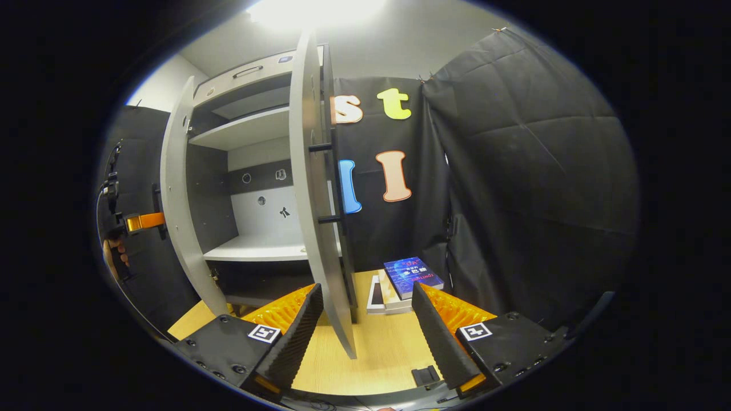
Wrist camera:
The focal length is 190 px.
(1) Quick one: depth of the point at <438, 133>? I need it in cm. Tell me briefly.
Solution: Looking through the camera, the point at <438, 133> is about 36.8 centimetres away.
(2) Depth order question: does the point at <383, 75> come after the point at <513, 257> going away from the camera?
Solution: yes
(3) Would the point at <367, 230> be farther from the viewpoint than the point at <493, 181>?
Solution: yes
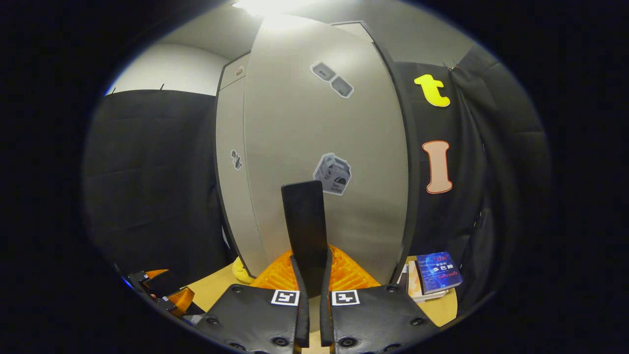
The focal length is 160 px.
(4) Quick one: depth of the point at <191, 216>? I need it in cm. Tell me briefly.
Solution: Looking through the camera, the point at <191, 216> is about 43.1 centimetres away.
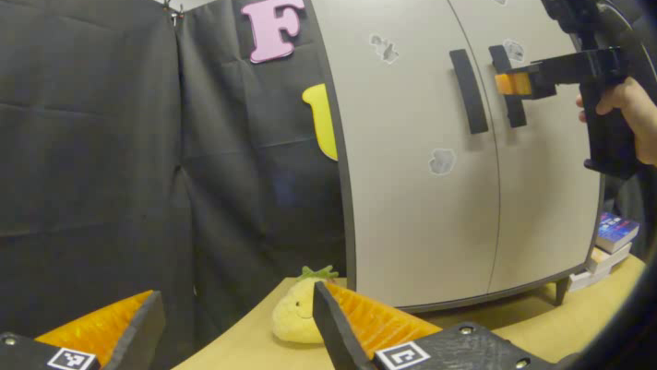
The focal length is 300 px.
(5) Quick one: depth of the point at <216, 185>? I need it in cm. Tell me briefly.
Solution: Looking through the camera, the point at <216, 185> is about 109.2 centimetres away.
